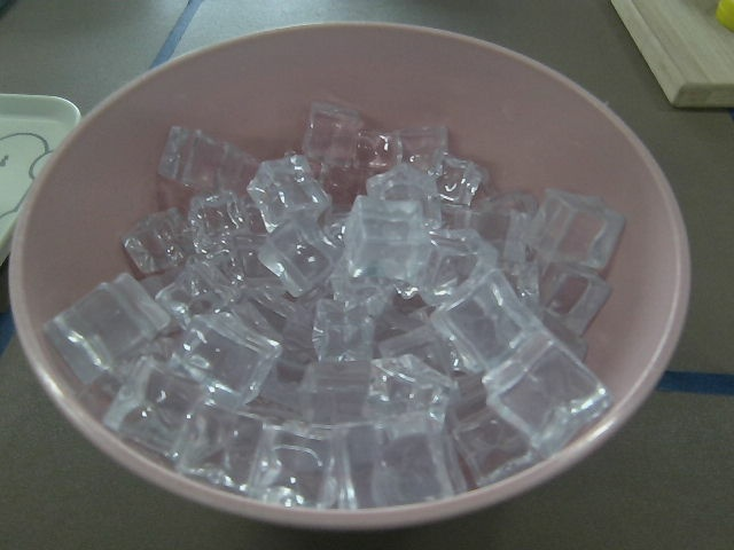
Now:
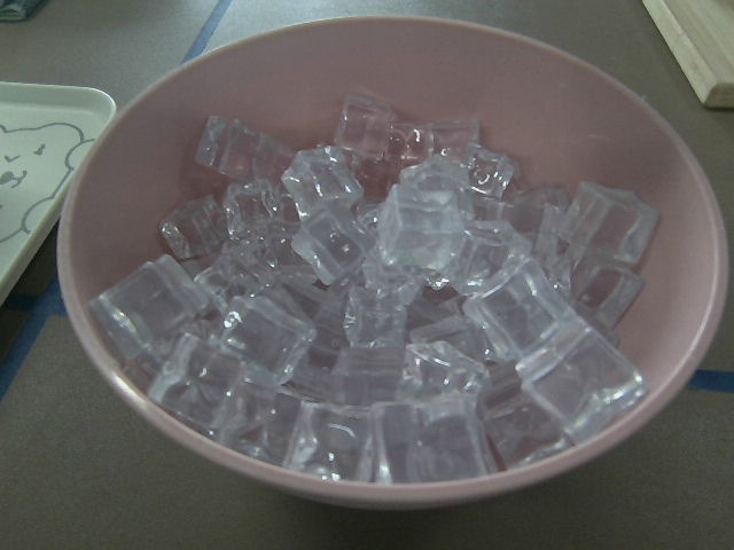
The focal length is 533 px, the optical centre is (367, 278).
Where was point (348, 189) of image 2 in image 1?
[314, 199]
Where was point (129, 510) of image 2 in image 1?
[98, 532]
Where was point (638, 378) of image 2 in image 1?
[601, 390]
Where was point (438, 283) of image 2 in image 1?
[408, 292]
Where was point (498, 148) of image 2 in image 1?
[466, 154]
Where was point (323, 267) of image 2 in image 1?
[291, 279]
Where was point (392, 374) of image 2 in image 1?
[359, 389]
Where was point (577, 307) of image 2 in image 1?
[544, 316]
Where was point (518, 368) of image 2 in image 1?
[485, 381]
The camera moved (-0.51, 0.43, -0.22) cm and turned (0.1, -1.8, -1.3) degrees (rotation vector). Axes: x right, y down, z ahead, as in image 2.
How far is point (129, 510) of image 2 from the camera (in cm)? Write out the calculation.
Same point in image 1: (98, 532)
Lens distortion: small
With the camera's turn undone = (98, 532) rotated by (-0.1, 1.8, 1.3) degrees = (113, 523)
Disparity in x = 113 - 129 = -16 px
Pixels from centre = 113 - 367 = -254 px
Depth = (focal length * move right - pixels from centre * move ahead) / disparity = (533 * (-0.51) - (-254) * (-0.22)) / (-16) = (-271.83 - 55.88) / (-16) = -327.71 / (-16) = 20.5 cm
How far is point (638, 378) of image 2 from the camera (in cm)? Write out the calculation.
Same point in image 1: (601, 390)
Lens distortion: small
With the camera's turn undone = (601, 390) rotated by (-0.1, 1.8, 1.3) degrees = (619, 398)
Disparity in y = 398 - 378 = 20 px
Pixels from centre = 398 - 278 = 120 px
Depth = (focal length * move down - pixels from centre * move ahead) / disparity = (533 * 0.43 - 120 * (-0.22)) / 20 = (229.19 - (-26.4)) / 20 = 255.59 / 20 = 12.8 cm
